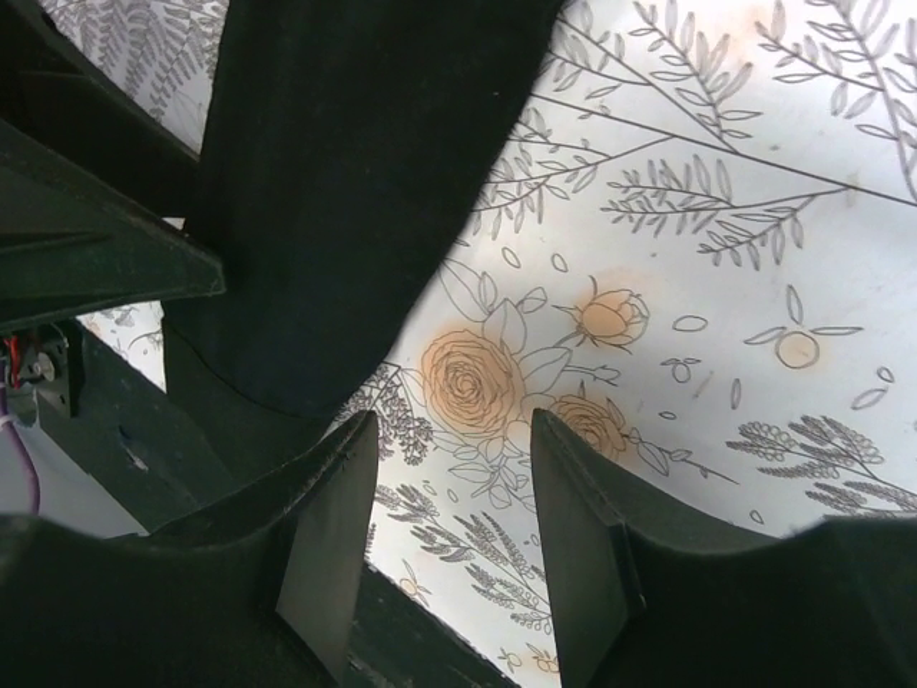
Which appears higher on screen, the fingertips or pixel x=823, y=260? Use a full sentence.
In the image, pixel x=823, y=260 appears higher than the fingertips.
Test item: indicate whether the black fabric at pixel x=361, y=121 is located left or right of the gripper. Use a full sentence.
The side of the gripper that the black fabric at pixel x=361, y=121 is on is the left.
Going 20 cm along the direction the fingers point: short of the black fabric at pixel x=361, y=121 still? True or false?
False
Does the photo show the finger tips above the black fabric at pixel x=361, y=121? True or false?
False.
